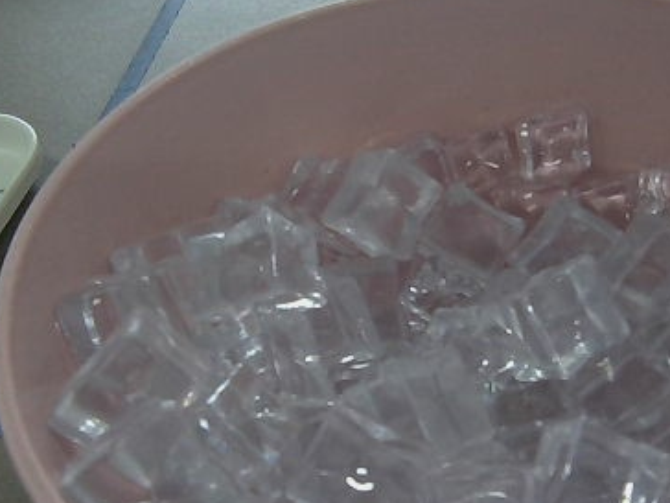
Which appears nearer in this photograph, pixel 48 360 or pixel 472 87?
pixel 48 360

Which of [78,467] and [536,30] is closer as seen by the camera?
[78,467]

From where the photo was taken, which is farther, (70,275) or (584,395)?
(70,275)

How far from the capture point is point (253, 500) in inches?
6.17

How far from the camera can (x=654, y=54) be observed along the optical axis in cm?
23.7

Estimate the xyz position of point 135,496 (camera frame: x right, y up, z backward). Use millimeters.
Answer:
(-35, -43, -151)

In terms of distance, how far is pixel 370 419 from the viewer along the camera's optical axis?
0.17m

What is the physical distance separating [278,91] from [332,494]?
4.96 inches

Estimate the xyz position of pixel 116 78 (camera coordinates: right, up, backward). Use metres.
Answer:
(-0.103, 0.082, -0.415)

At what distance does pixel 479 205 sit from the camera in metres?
0.24

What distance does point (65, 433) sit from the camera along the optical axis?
0.17 m

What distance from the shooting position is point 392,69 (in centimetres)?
25.0

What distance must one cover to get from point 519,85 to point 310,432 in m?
0.13

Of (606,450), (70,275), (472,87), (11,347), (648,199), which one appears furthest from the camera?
(472,87)

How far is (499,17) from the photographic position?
0.804ft

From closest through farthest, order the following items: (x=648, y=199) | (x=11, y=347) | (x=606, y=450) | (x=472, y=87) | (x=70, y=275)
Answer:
(x=606, y=450)
(x=11, y=347)
(x=70, y=275)
(x=648, y=199)
(x=472, y=87)

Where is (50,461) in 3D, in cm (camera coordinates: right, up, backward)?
(-5.2, -3.8, -15.9)

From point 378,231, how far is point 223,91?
0.06 m

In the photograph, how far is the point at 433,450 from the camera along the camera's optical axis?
16.2 cm

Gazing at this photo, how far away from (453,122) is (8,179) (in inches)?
7.84

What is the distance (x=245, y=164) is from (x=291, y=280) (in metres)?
0.06

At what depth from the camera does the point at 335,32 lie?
24.4cm
